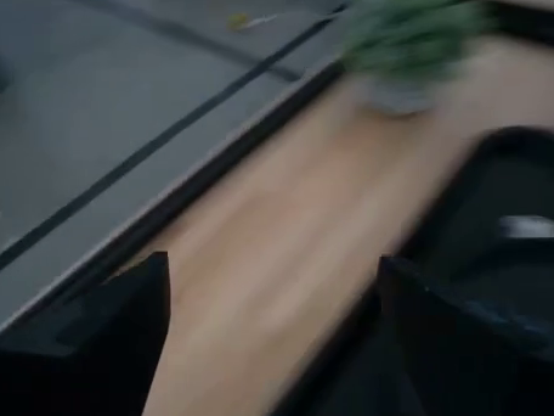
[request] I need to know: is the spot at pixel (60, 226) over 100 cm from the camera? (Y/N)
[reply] Y
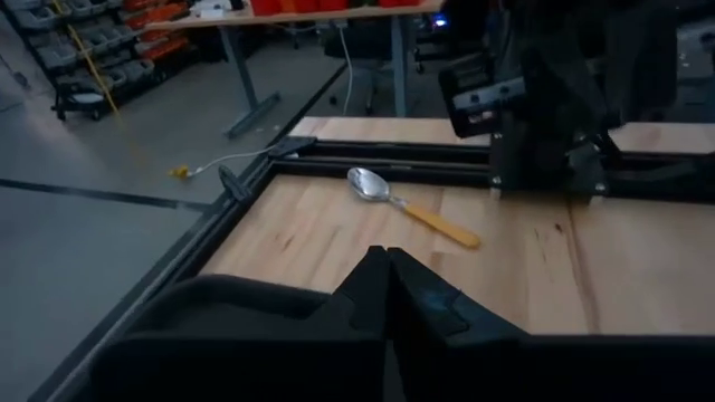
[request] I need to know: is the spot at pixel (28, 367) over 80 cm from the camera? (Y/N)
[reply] Y
